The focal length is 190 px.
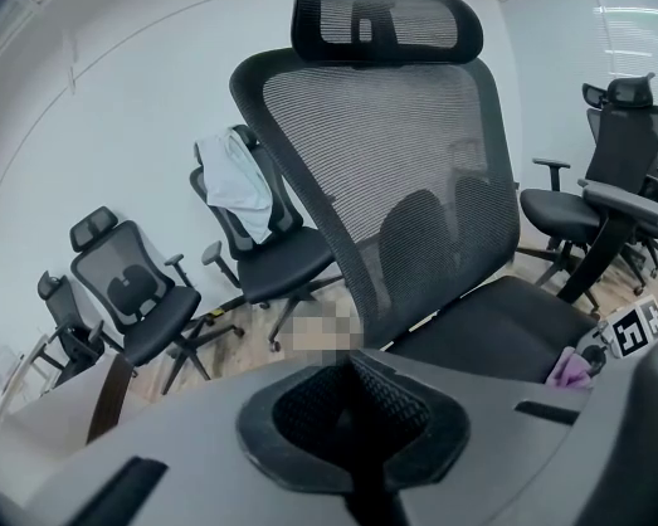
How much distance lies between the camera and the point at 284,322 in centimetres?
106.5

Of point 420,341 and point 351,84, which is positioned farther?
point 420,341

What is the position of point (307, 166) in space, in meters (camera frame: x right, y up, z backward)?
(-0.029, 0.123, -0.227)

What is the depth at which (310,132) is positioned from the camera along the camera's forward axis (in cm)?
22.1

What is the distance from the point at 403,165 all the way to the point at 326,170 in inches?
4.71

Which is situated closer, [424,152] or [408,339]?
[424,152]

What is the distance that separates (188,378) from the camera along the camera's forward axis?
3.226ft

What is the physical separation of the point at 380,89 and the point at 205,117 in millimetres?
1142

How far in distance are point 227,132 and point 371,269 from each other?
1120mm

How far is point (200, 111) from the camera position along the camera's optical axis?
0.800 metres

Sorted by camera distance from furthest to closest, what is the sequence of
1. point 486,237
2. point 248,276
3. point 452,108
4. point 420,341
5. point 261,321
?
point 261,321, point 248,276, point 420,341, point 486,237, point 452,108

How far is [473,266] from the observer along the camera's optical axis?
327 mm

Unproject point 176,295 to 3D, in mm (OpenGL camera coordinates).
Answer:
(-898, -194, -968)

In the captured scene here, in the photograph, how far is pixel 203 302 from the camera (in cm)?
133.3

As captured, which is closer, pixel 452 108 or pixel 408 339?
pixel 452 108

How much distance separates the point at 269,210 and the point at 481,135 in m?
1.003

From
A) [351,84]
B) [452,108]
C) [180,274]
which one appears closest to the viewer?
[351,84]

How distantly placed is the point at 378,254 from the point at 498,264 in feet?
1.087

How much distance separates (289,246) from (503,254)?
902 mm

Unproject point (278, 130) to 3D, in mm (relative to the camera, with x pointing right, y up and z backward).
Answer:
(-67, 169, -210)

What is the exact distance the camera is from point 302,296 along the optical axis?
110.2cm

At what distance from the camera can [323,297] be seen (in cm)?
119.3

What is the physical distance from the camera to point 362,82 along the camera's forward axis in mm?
215
